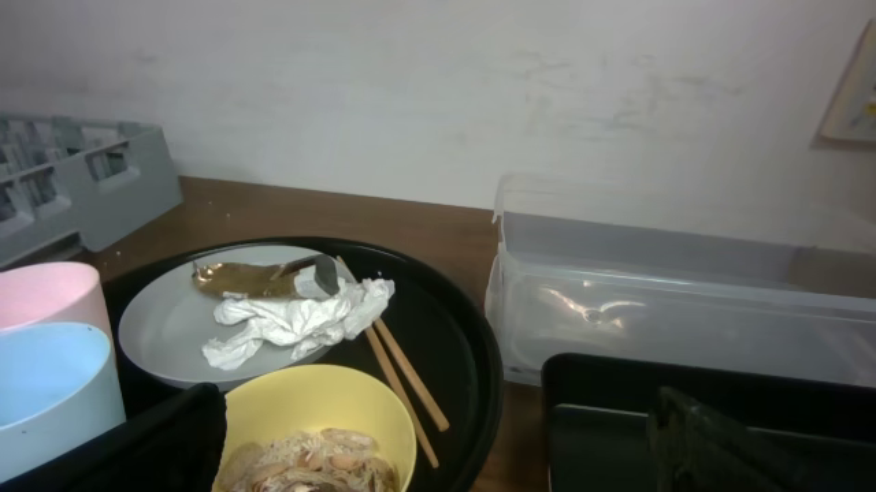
Seen from the camera, would moving rightward make the gripper's sideways miss of the pink cup at (x=49, y=291) worse? -> Yes
Going by the picture, should the pink cup at (x=49, y=291) be shifted left or right to make it more off-centre? -> Left
After a top-bottom mirror of this image, would the part of the grey plate at (x=169, y=325) sit in the left or right half? -> Left
